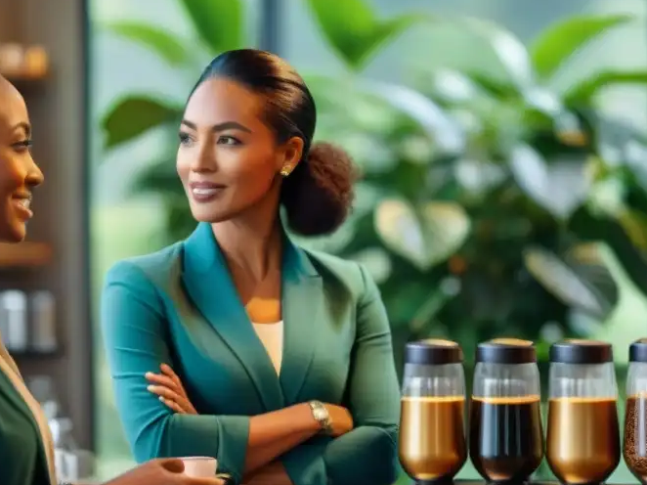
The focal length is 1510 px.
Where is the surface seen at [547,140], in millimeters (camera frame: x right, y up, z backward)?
(817, 372, -5481)

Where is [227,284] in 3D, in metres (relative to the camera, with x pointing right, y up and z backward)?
(-0.17, -0.07, -2.68)

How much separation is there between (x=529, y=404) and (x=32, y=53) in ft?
16.1

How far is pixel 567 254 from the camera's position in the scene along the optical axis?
5.44 meters

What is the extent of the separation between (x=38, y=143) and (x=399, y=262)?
91.7 inches

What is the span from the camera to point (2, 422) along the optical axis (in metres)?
1.87

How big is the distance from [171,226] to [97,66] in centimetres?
149

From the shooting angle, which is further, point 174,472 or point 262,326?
point 262,326

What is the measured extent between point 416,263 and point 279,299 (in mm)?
2782

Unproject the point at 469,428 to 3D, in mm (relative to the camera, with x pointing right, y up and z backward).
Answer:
(248, -316, -2549)

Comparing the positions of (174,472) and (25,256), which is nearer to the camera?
(174,472)

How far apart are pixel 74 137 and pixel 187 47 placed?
102 cm

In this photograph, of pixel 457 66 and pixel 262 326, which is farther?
pixel 457 66

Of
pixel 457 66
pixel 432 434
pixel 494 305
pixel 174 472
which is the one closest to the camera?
pixel 174 472

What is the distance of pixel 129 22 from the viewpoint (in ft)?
20.2

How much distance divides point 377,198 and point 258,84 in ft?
10.2

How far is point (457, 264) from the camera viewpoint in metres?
5.52

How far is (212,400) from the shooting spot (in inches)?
103

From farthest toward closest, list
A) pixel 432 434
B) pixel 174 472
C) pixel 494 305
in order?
1. pixel 494 305
2. pixel 432 434
3. pixel 174 472

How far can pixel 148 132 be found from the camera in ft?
20.6

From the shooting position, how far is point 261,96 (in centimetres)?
270

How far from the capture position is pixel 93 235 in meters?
7.19

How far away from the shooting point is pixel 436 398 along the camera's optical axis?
2.48 meters
